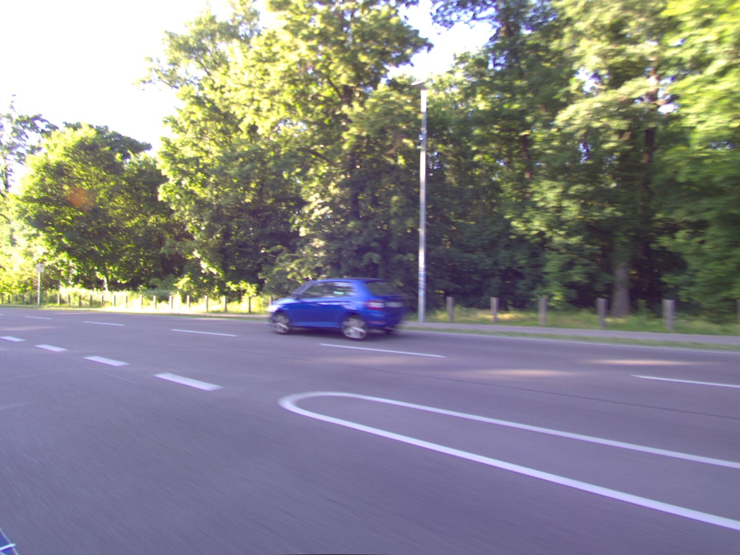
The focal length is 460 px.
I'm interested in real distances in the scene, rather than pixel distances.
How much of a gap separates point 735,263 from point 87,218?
35077 millimetres

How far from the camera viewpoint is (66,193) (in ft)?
95.2

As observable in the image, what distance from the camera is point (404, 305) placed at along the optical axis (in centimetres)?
1005

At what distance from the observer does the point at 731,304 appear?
15.3m

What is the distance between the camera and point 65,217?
32.6 meters

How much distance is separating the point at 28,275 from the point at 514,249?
134ft

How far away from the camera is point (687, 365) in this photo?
7449 millimetres

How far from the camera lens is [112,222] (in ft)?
104

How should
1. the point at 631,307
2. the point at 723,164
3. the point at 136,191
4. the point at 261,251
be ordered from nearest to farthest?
the point at 723,164
the point at 631,307
the point at 261,251
the point at 136,191

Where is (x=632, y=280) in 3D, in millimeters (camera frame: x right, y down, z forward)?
(9851, 88, 18212)

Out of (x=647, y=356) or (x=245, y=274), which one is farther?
(x=245, y=274)

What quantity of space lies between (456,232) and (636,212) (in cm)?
693

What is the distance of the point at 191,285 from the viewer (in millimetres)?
27257

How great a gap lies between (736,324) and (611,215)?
16.2 feet

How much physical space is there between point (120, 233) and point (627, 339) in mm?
33578

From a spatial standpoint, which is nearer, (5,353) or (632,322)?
(5,353)

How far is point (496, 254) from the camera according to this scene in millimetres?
20074

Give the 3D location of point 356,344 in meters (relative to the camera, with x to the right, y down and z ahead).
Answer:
(-0.31, 1.42, 10.10)

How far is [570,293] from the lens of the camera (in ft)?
58.1

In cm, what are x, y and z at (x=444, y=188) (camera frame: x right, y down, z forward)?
(343, -403, 2170)

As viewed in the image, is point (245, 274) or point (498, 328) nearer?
point (498, 328)

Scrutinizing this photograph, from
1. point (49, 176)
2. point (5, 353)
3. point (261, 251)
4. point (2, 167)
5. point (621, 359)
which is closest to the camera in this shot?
point (621, 359)

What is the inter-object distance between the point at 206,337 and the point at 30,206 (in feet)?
86.4
